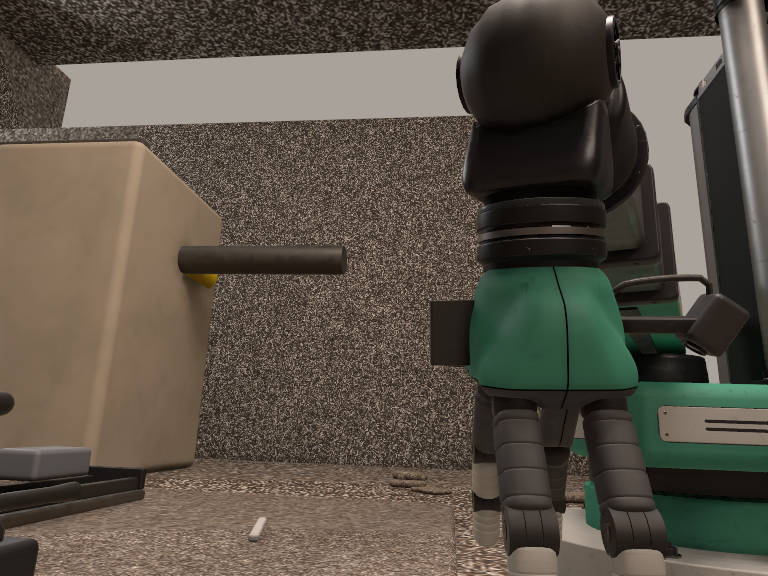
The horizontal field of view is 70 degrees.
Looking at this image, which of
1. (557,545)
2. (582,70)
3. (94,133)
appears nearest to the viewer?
(557,545)

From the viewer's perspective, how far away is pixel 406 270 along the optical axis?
2.760m

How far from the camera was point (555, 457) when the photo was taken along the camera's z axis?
309 mm

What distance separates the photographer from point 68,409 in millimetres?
1490

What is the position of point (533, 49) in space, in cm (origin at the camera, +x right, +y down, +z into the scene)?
(6.3, -10.1, 23.4)

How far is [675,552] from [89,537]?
0.679 m

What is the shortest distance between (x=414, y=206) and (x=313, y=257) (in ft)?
3.656

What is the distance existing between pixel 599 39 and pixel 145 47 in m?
3.983

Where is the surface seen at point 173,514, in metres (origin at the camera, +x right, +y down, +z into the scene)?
(-0.336, 0.361, 0.880)

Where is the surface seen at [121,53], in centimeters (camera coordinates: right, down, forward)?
(-172.9, -154.4, 363.5)

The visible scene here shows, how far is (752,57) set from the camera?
69.7cm

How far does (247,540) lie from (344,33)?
3.264 m

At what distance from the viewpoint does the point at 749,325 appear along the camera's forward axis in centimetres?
78.8

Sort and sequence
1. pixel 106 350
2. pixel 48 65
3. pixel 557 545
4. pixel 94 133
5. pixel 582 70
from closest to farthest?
pixel 557 545 < pixel 582 70 < pixel 106 350 < pixel 94 133 < pixel 48 65

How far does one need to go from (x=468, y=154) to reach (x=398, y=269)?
98.64 inches

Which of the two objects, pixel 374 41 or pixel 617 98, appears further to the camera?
pixel 374 41

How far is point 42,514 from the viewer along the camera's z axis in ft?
2.536

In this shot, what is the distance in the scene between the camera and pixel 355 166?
293.8 cm

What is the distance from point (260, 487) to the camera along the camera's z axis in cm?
149.6

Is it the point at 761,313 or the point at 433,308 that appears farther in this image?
the point at 761,313

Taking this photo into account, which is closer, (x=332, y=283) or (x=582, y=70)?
(x=582, y=70)

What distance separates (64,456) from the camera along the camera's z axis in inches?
33.85

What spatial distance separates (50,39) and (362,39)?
200.1 cm
